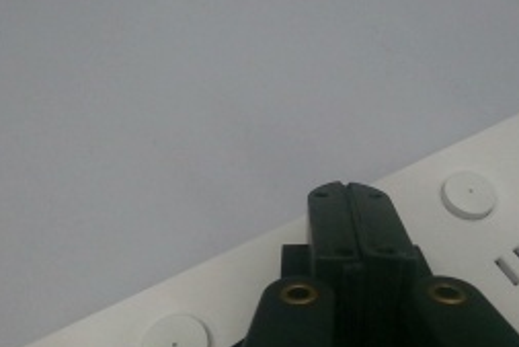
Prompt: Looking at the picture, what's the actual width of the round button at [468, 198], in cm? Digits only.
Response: 1.5

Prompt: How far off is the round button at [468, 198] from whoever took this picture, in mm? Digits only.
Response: 122

